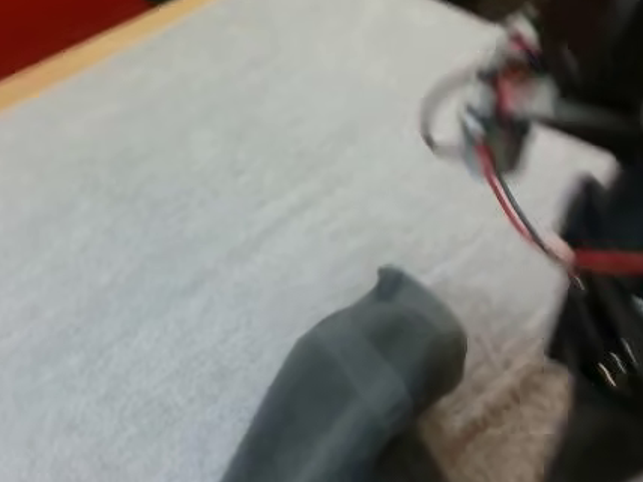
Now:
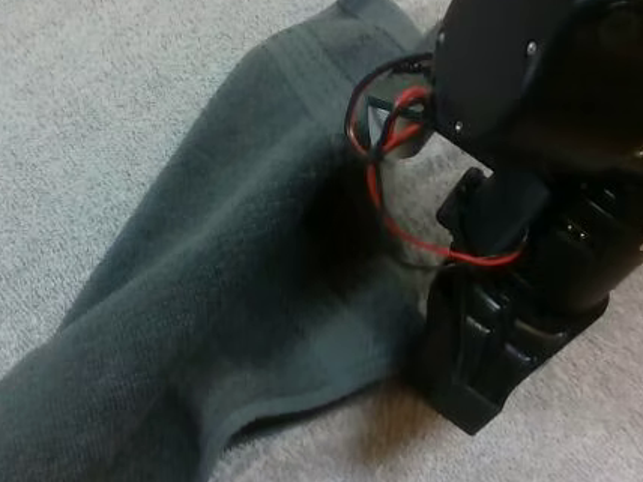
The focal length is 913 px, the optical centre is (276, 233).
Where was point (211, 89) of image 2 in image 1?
[269, 376]
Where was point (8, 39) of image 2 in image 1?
[89, 354]
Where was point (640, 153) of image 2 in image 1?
moved
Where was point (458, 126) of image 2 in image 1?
moved
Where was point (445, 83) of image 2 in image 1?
moved
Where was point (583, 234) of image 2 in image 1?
moved
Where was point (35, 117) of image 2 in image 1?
[117, 421]
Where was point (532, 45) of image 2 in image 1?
moved
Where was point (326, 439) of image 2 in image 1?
out of view
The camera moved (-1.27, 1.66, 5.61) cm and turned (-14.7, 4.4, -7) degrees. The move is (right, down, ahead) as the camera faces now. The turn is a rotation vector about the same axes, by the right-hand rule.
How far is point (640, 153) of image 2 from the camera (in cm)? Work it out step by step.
Match in image 1: it moved, so can't triangulate
Depth ≈ 23.8 cm
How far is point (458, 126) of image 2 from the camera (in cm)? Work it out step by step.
Match in image 1: it moved, so can't triangulate
Depth ≈ 25.7 cm
